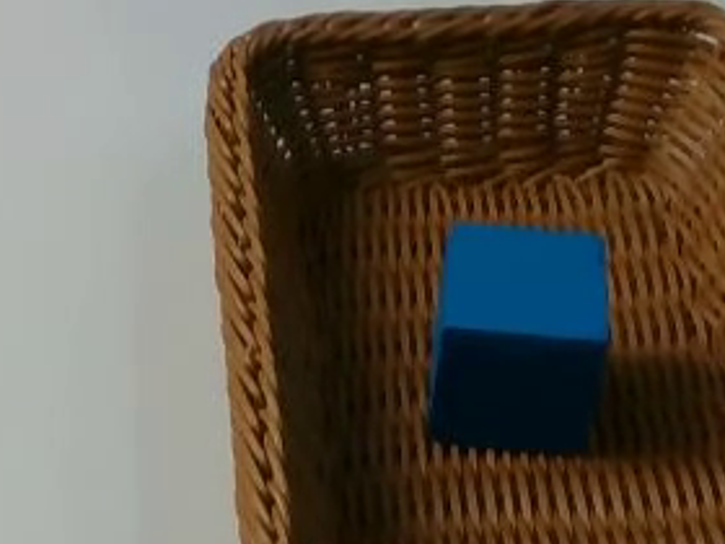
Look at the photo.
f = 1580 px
[request] What width must the gripper clear to close on the blue cube @ [519, 335]?
A: 0.052 m B: 0.113 m
[reply] A
[request] Depth reading at the basket @ [249, 423]?
A: 0.273 m B: 0.753 m C: 0.454 m
[reply] C
